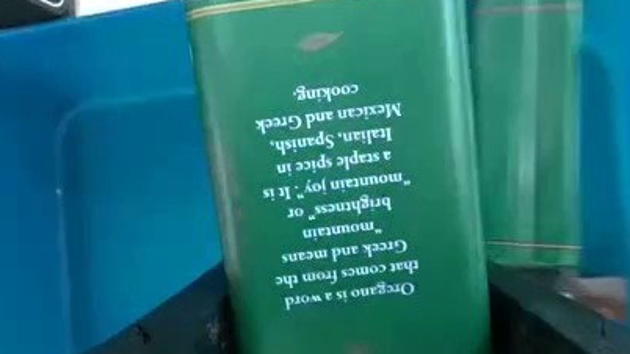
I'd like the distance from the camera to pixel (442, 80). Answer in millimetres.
76 mm

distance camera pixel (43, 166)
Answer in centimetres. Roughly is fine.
23 cm

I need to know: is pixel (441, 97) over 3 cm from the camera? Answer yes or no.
yes

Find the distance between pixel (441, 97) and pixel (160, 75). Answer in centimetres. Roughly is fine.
16 cm

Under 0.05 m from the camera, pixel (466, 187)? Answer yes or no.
no

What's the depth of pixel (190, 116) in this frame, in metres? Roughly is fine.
0.22 m

